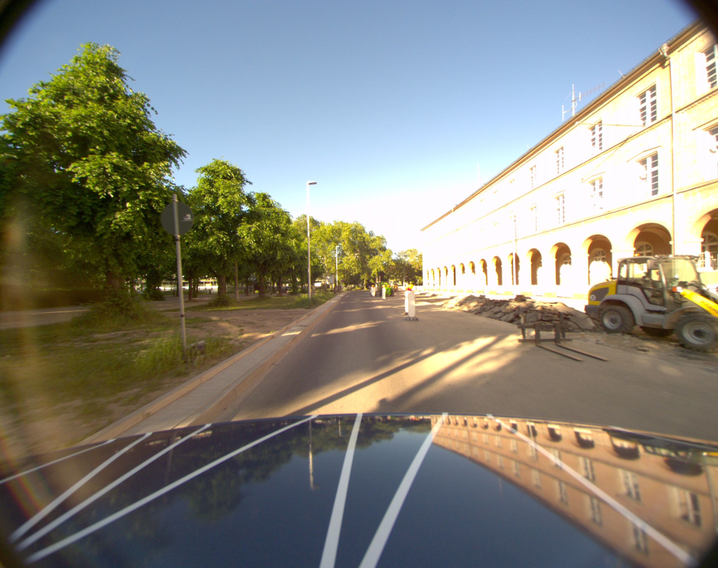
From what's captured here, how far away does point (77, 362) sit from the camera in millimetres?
5151

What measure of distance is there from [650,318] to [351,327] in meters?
8.94

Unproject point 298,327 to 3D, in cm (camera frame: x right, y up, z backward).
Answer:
(-229, -150, -936)

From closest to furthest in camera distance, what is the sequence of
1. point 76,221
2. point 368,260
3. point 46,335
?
point 46,335
point 76,221
point 368,260

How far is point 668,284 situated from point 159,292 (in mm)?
38566

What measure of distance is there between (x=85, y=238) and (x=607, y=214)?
27375 millimetres

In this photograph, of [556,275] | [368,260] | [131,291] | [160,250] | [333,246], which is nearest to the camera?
[131,291]

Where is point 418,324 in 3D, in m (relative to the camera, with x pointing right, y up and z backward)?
(2.37, -1.54, -10.24)

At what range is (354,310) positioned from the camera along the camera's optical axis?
16.2m

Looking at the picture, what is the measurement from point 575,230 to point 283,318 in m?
22.1

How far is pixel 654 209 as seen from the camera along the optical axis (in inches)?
554

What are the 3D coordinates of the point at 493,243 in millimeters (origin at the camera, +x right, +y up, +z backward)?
(16099, 5168, -30506)

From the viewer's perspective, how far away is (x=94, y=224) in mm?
8572

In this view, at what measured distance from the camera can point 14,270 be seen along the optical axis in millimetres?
16633

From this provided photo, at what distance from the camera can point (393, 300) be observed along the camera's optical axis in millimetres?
25638

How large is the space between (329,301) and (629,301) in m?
17.8

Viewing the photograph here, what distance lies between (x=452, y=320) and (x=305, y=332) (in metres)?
6.58

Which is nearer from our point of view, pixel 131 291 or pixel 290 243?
pixel 131 291

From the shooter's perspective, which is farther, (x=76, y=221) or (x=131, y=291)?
(x=131, y=291)

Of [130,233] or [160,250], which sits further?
[160,250]

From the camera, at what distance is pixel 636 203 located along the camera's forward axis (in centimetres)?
1510

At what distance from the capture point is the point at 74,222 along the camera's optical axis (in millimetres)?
8218

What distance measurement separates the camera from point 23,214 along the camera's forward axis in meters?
9.05
